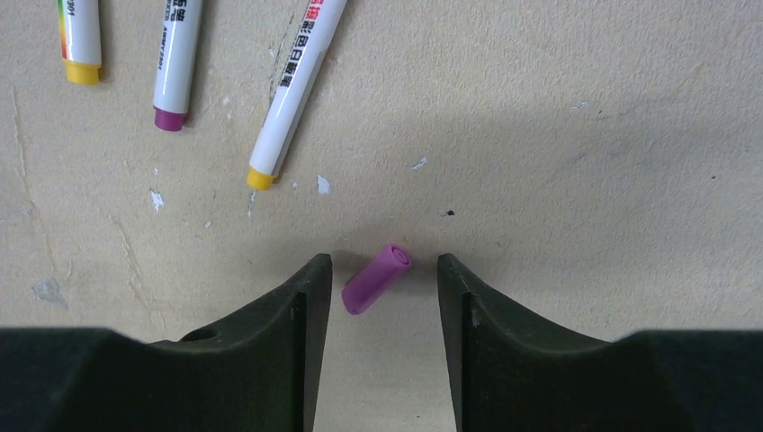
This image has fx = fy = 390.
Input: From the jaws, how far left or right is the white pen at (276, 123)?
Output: Left by 3.5 centimetres
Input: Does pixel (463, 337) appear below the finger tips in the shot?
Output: Yes
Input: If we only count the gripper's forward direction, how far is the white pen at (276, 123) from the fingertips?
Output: Around 2.4 centimetres
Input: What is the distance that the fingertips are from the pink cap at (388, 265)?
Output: Around 0.2 centimetres
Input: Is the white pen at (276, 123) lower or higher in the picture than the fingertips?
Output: Higher
